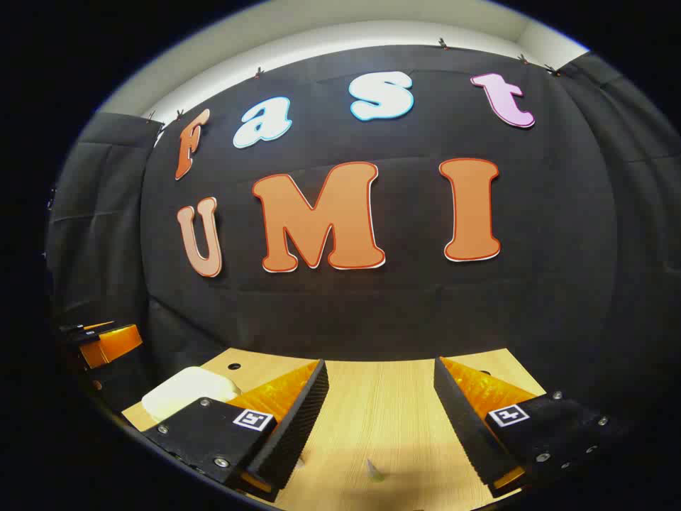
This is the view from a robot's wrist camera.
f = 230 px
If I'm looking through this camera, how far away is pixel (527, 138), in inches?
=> 15.9 in
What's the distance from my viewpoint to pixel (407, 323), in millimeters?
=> 615 mm
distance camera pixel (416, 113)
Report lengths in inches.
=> 18.6 in
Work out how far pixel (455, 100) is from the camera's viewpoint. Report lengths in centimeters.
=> 43.4 cm
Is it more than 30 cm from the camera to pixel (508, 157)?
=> Yes
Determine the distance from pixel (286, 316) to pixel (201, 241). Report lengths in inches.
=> 17.0 in
